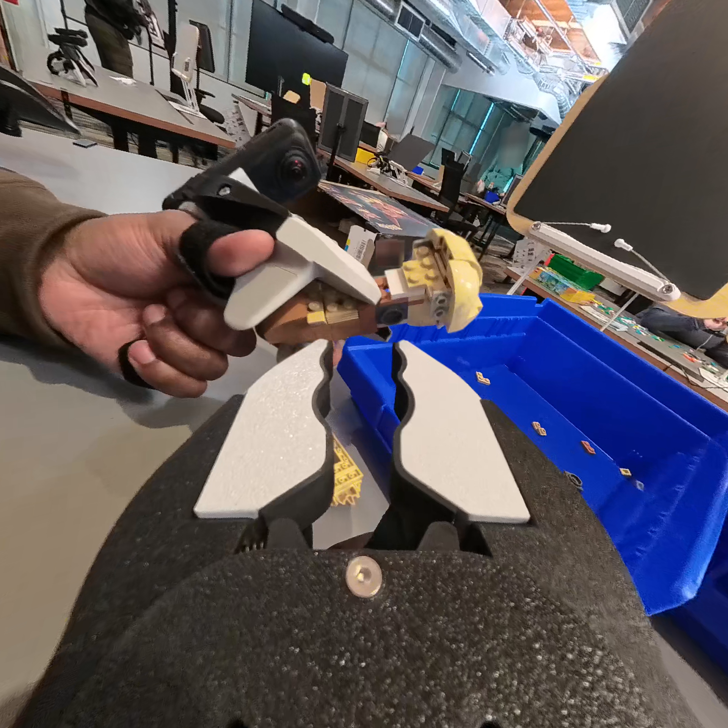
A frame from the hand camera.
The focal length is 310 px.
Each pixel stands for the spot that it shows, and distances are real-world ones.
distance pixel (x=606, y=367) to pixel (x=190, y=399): 413 millimeters.
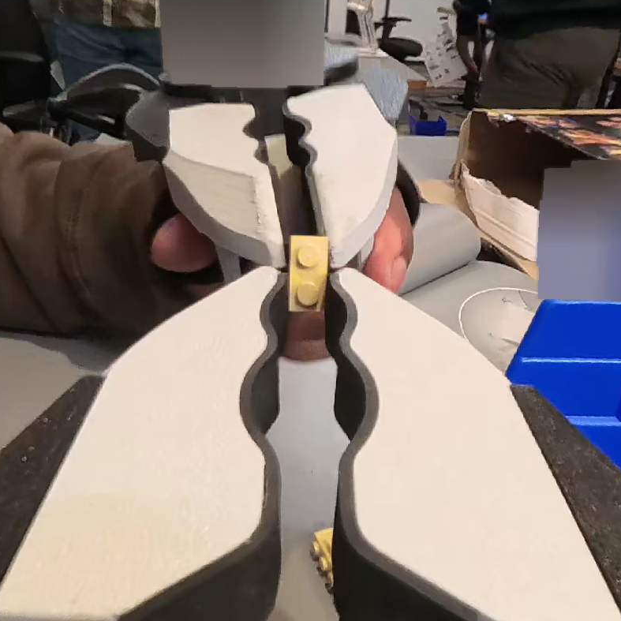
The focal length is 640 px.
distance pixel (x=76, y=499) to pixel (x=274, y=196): 86 millimeters.
